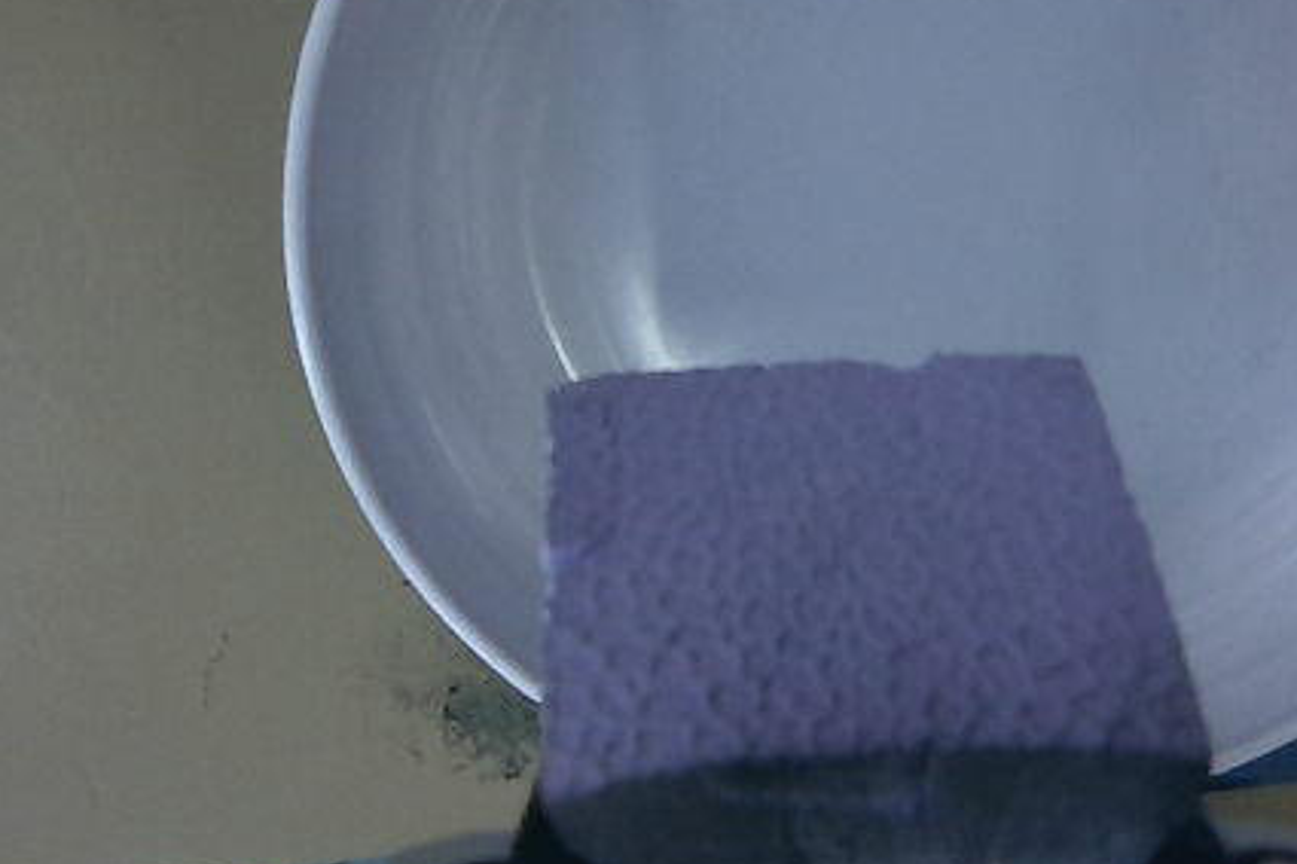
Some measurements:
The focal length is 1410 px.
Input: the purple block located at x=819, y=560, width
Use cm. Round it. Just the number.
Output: 5
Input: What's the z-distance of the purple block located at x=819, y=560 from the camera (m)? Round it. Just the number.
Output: 0.12
